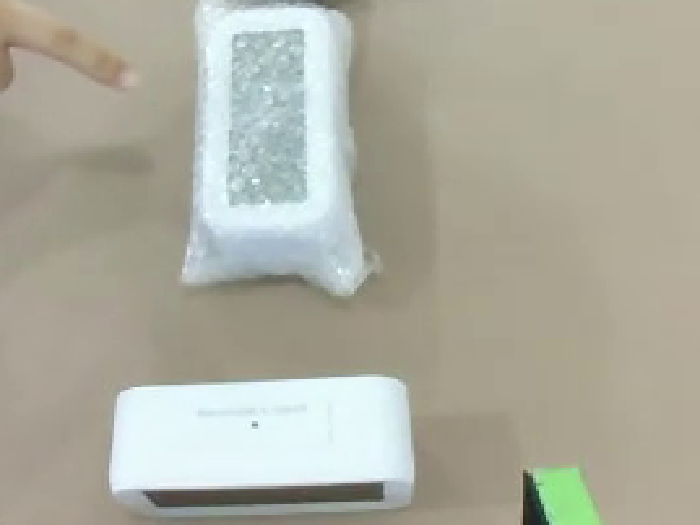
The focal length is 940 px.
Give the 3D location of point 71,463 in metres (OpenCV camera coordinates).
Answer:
(-0.144, 0.106, 0.472)

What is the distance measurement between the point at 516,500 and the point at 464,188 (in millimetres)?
177

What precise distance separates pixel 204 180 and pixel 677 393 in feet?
0.890

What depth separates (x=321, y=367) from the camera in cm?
49.1

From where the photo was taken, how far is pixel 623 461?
0.465 metres

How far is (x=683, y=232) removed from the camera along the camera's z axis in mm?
516

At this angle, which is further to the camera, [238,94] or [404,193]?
[404,193]

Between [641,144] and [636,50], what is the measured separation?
0.224 feet

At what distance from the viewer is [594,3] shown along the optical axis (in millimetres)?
583

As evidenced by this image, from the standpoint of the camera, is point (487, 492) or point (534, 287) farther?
point (534, 287)

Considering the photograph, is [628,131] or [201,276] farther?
[628,131]

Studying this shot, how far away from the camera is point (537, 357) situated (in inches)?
19.28

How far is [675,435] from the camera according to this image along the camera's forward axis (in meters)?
0.469

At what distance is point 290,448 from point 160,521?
0.105 m

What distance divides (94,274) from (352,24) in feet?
0.730

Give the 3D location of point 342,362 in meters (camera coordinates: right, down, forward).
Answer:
(-0.004, 0.052, 0.492)

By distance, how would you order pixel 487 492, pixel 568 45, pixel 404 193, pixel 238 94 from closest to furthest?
pixel 487 492
pixel 238 94
pixel 404 193
pixel 568 45

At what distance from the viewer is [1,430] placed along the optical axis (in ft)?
1.578

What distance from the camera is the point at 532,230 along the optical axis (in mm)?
519

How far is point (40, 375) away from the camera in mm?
493

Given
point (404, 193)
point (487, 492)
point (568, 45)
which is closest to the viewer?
point (487, 492)

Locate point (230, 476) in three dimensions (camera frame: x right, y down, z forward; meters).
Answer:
(-0.050, 0.092, 0.396)

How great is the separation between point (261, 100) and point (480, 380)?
0.186 metres
